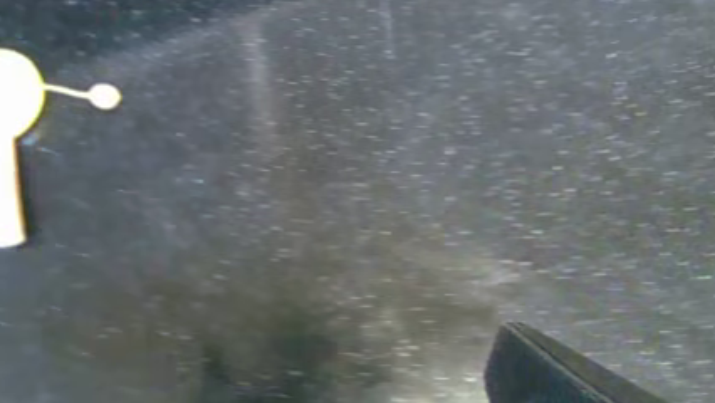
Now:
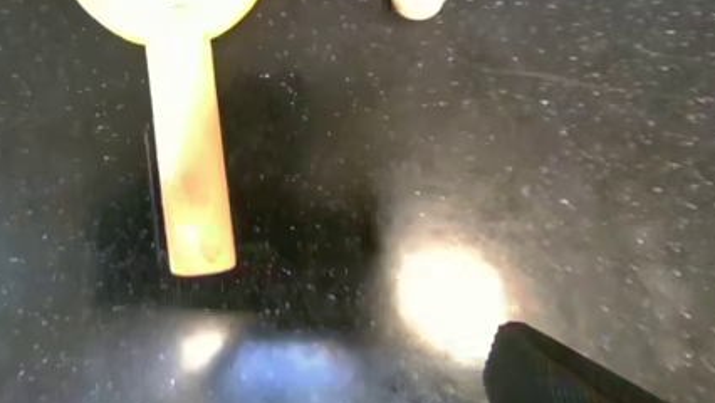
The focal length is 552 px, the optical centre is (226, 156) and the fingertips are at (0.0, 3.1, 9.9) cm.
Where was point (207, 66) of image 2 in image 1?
[13, 150]
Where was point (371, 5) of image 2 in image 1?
[88, 107]
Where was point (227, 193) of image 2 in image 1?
[21, 204]
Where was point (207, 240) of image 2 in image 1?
[10, 228]
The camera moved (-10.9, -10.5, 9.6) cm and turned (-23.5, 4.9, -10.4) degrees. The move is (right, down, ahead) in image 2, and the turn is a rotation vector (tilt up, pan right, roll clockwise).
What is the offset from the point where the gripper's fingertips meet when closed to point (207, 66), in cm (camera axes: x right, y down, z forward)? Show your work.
Match in image 1: (13, 150)
Lens distortion: small
Without the rotation = (13, 150) rotated by (23.5, -4.9, 10.4) degrees = (-44, -147)
Disparity in x = -44 - 207 = -251 px
Pixels from centre = -44 - 226 = -270 px
Depth = (focal length * move right - pixels from centre * move ahead) / disparity = (552 * (-10.9) - (-270) * 9.6) / (-251) = (-6016.8 - (-2592)) / (-251) = -3424.8 / (-251) = 13.6 cm
Right of the camera = (x - centre x) * depth / focal length = (207 - 226) * 13.6 / 552 = -0.5 cm
Down from the camera = (y - centre y) * depth / focal length = (66 - 156) * 13.6 / 552 = -2.2 cm
From the fingertips = (right, down, depth) - fingertips = (-0.5, -2.2, 13.6) - (0.0, 3.1, 9.9) = (-0.5, -5.3, 3.7) cm
Between the fingers? no
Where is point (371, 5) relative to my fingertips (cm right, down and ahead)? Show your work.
Match in image 1: (88, 107)
Lens distortion: small
Without the rotation = (88, 107) rotated by (23.5, -4.9, 10.4) degrees = (48, -184)
Disparity in x = 48 - 371 = -323 px
Pixels from centre = 48 - 226 = -178 px
Depth = (focal length * move right - pixels from centre * move ahead) / disparity = (552 * (-10.9) - (-178) * 9.6) / (-323) = (-6016.8 - (-1708.8)) / (-323) = -4308 / (-323) = 13.3 cm
Right of the camera = (x - centre x) * depth / focal length = (371 - 226) * 13.3 / 552 = 3.5 cm
Down from the camera = (y - centre y) * depth / focal length = (5 - 156) * 13.3 / 552 = -3.6 cm
From the fingertips = (right, down, depth) - fingertips = (3.5, -3.6, 13.3) - (0.0, 3.1, 9.9) = (3.5, -6.7, 3.4) cm
Between the fingers? no
